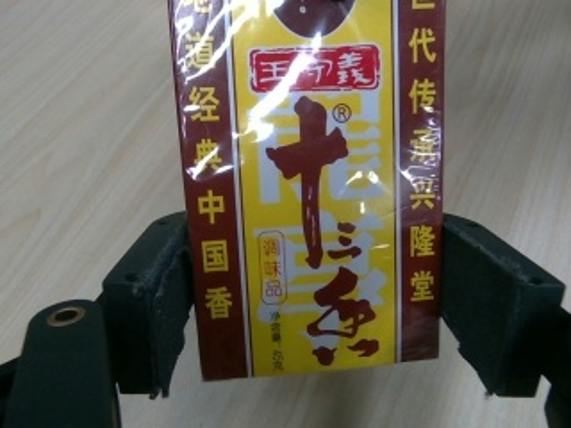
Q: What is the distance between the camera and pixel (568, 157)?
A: 17.2 cm
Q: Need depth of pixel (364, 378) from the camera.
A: 13.6 cm
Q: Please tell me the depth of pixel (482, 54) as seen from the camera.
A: 20.8 cm
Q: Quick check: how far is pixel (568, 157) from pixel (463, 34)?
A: 9.2 cm
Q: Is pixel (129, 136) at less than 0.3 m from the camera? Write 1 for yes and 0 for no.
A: 1
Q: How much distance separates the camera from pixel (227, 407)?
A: 13.6 cm
